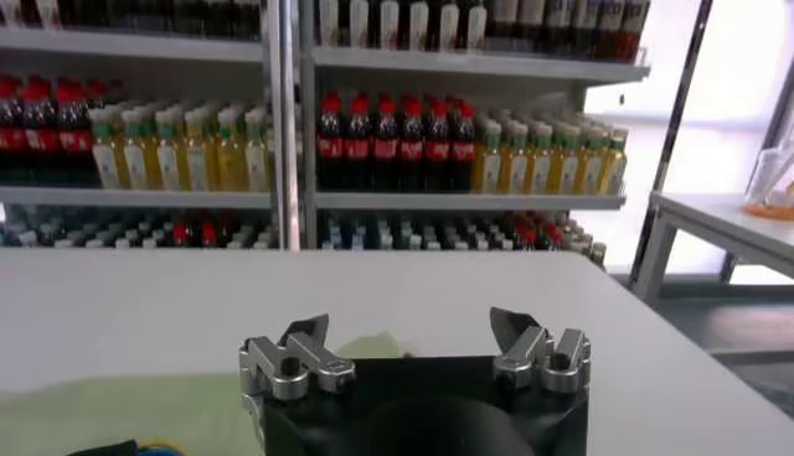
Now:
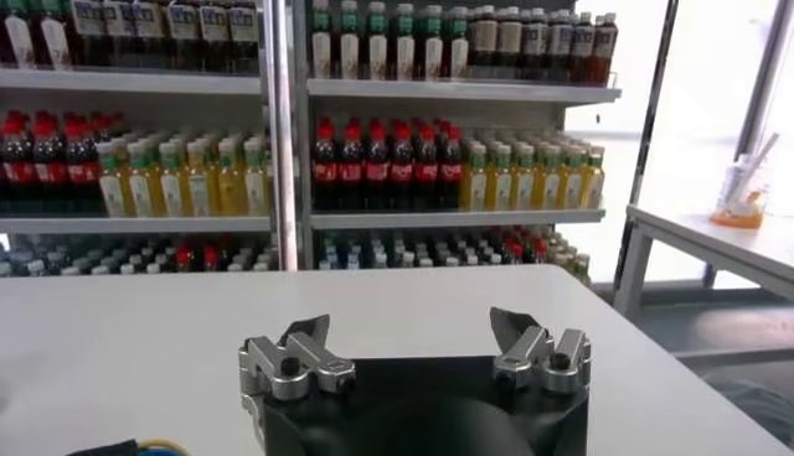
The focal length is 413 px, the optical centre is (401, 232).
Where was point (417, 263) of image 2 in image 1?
[424, 246]
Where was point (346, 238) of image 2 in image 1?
[351, 218]
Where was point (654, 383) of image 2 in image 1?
[697, 391]
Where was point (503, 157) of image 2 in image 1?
[518, 138]
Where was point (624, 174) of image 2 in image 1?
[644, 161]
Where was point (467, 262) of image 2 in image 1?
[476, 247]
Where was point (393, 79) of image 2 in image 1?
[405, 50]
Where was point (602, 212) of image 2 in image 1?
[622, 199]
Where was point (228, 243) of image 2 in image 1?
[228, 220]
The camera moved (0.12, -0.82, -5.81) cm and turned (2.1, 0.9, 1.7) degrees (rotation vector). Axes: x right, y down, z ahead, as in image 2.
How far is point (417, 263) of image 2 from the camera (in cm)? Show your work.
In image 1: (424, 246)
Lens distortion: small
With the camera's turn undone = (424, 246) rotated by (-2.1, -0.9, -1.7) degrees = (418, 261)
Shift in y = 261 − 263 = -2 px, too small to triangulate
Depth ≈ 125.3 cm
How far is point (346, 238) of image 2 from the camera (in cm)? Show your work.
In image 1: (351, 218)
Lens distortion: small
With the camera's turn undone = (351, 218) rotated by (-2.1, -0.9, -1.7) degrees = (344, 235)
Shift in y = 235 − 238 = -3 px, too small to triangulate
Depth ≈ 136.7 cm
